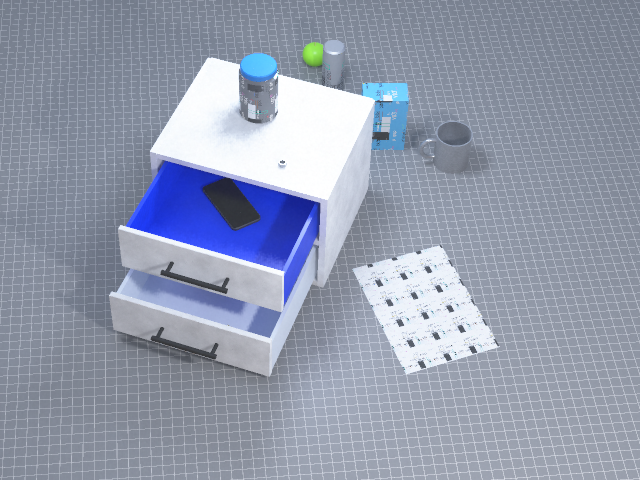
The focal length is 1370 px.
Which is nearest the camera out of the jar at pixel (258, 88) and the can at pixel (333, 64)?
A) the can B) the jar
B
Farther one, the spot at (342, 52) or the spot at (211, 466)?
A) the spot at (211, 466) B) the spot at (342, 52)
B
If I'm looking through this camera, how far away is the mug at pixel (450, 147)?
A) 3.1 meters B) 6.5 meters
A
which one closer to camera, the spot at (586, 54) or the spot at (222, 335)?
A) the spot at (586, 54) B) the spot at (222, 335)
B
